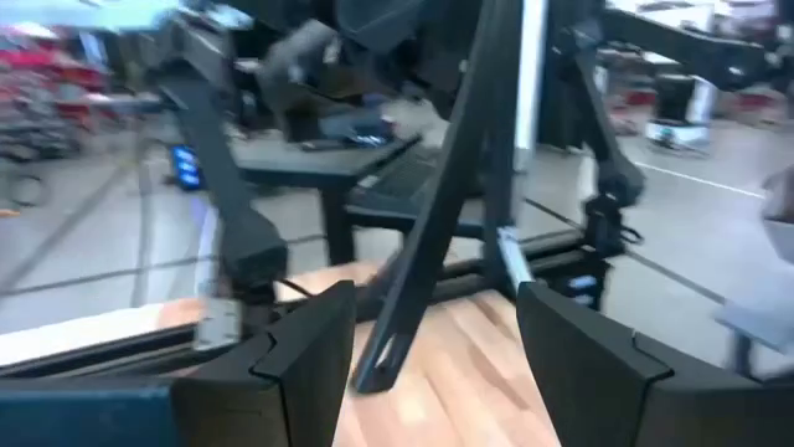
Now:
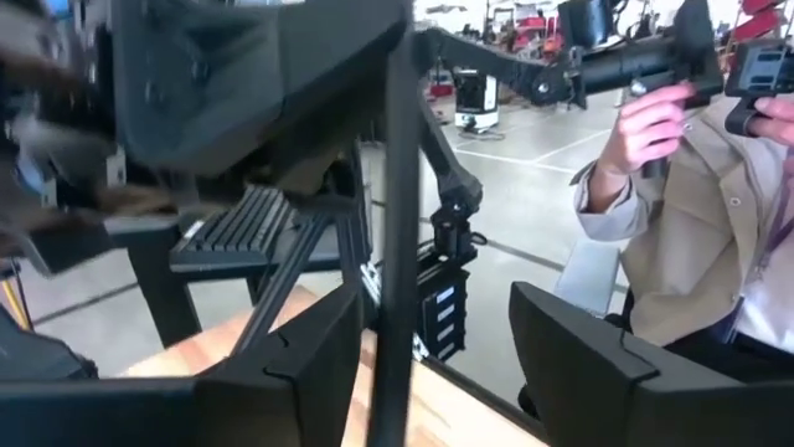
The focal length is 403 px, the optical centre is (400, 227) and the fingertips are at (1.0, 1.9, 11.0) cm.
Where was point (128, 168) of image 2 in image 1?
[341, 52]
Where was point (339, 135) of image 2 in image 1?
[469, 40]
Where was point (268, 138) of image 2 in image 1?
[418, 25]
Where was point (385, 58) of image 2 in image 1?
out of view
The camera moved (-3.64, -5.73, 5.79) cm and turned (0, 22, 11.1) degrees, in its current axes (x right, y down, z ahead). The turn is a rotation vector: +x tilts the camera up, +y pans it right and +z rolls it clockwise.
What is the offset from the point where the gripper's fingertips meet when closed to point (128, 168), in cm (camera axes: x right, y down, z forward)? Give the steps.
Same point in image 1: (341, 52)
Lens distortion: small
Corrected for the turn = (341, 52) rotated by (0, -22, -11.1) degrees = (124, 57)
Parallax in y = 57 - 168 = -111 px
Pixels from centre = 57 - 227 = -170 px
Depth = (focal length · move down - pixels from centre · move ahead) / parallax = (403 · (-5.73) - (-170) · 5.79) / (-111) = (-2309.19 - (-984.3)) / (-111) = -1324.89 / (-111) = 11.9 cm
Right of the camera = (x - centre x) · depth / focal length = (128 - 400) · 11.9 / 403 = -8.0 cm
Down from the camera = (y - centre y) · depth / focal length = (168 - 227) · 11.9 / 403 = -1.7 cm
Offset = (right, down, depth) - fingertips = (-8.0, -1.7, 11.9) - (1.0, 1.9, 11.0) = (-9.0, -3.6, 0.9) cm
Between the fingers? no
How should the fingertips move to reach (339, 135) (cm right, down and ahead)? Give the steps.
Same point in image 1: (469, 40)
Lens distortion: small
Corrected for the turn = (469, 40) rotated by (0, -22, -11.1) degrees = (274, 40)
Parallax in y = 40 - 135 = -95 px
Pixels from centre = 40 - 227 = -187 px
Depth = (focal length · move down - pixels from centre · move ahead) / parallax = (403 · (-5.73) - (-187) · 5.79) / (-95) = (-2309.19 - (-1082.73)) / (-95) = -1226.46 / (-95) = 12.9 cm
Right of the camera = (x - centre x) · depth / focal length = (339 - 400) · 12.9 / 403 = -2.0 cm
Down from the camera = (y - centre y) · depth / focal length = (135 - 227) · 12.9 / 403 = -2.9 cm
Offset = (right, down, depth) - fingertips = (-2.0, -2.9, 12.9) - (1.0, 1.9, 11.0) = (-3.0, -4.8, 1.9) cm
Between the fingers? no
